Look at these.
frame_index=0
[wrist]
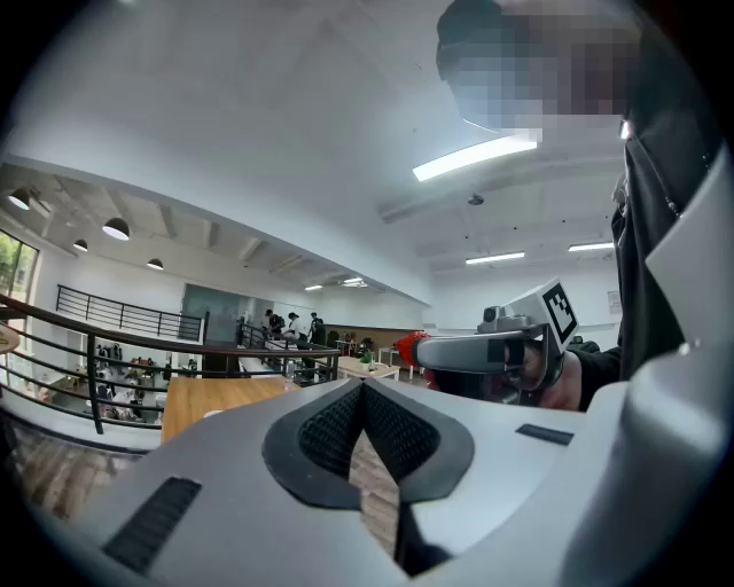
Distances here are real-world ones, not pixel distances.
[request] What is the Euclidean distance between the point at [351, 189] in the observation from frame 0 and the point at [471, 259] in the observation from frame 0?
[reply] Somewhere around 2.47m.
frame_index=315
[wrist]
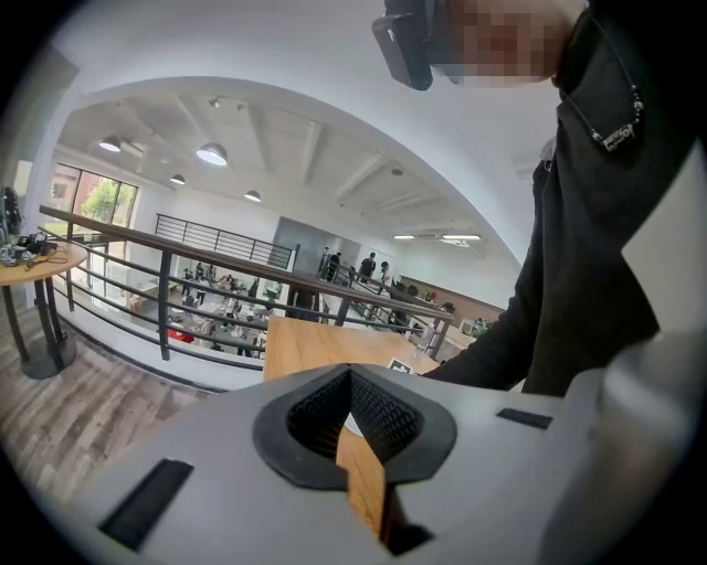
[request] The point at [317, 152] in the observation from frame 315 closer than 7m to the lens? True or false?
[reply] True
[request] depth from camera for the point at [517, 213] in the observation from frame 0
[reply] Its depth is about 2.22m.
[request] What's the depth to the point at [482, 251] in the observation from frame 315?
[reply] The depth is 3.93m.
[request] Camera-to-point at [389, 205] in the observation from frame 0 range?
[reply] Its depth is about 2.64m.
